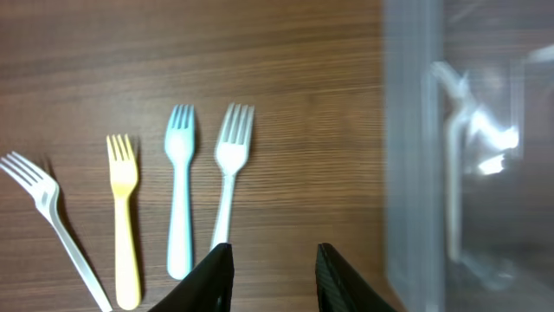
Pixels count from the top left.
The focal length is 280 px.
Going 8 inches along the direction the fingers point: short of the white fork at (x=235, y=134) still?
no

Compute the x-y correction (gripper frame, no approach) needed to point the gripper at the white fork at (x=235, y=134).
left by 1.4 inches, then down by 0.8 inches

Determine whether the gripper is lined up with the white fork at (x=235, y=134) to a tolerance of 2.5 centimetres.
no

